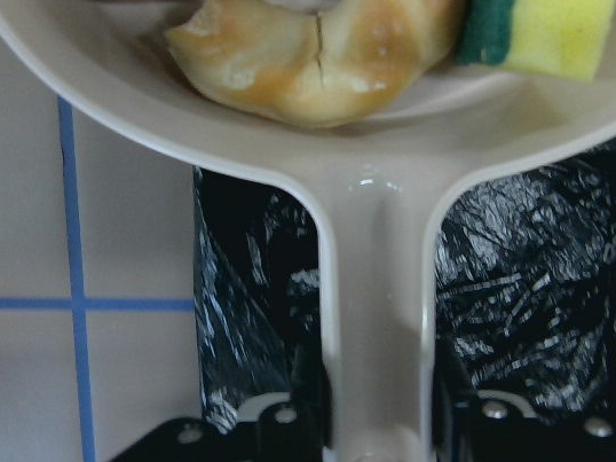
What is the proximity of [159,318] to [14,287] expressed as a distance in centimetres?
10.8

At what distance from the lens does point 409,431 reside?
143 mm

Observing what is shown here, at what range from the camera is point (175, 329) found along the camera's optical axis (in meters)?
0.412

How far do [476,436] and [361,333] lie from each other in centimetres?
5.0

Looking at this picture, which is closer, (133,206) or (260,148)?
(260,148)

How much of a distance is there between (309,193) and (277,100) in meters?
0.043

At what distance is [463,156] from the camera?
0.148 metres

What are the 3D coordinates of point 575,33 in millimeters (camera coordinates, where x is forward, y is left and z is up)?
(146, -74, 55)

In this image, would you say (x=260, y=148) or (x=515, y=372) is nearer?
(x=260, y=148)

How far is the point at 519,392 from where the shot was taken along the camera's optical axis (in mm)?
390

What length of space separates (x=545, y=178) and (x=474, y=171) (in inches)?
10.20

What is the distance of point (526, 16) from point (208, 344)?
0.296m

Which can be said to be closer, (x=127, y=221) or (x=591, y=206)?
(x=591, y=206)

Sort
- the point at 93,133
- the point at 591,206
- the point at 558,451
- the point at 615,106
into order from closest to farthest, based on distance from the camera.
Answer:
the point at 558,451
the point at 615,106
the point at 591,206
the point at 93,133

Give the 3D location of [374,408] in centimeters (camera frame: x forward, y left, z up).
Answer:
(14.6, -1.8, -4.9)

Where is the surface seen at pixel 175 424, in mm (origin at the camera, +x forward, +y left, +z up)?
(104, 25, -37)

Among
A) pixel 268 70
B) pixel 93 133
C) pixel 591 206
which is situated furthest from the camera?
pixel 93 133

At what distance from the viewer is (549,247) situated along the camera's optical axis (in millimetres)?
374

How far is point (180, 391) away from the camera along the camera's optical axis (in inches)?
16.51

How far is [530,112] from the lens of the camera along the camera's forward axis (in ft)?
0.528

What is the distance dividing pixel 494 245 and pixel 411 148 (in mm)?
245

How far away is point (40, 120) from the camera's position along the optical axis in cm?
39.3

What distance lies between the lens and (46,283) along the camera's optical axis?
408 mm
